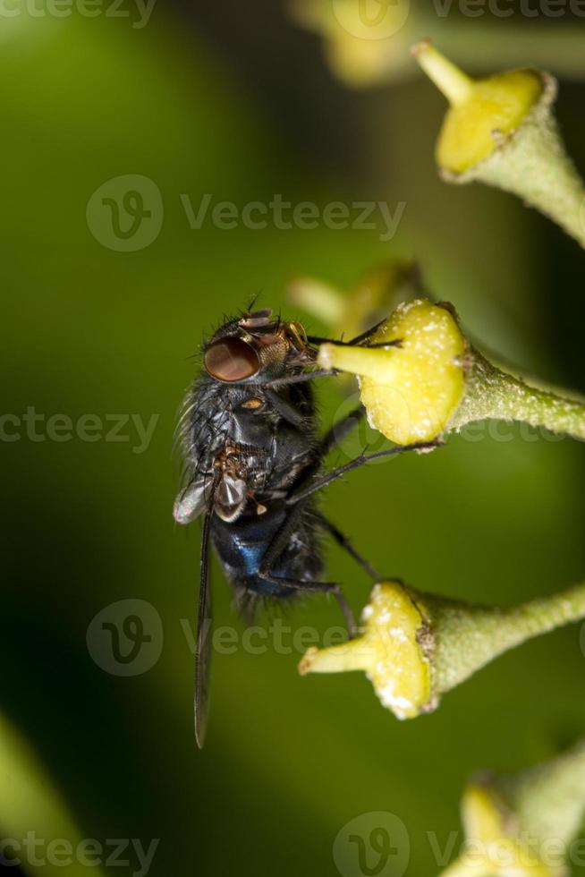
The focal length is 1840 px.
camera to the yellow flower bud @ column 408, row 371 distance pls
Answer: about 5.4 cm
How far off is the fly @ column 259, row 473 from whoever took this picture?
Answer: about 6.5 cm
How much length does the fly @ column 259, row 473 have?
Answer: about 1.6 cm
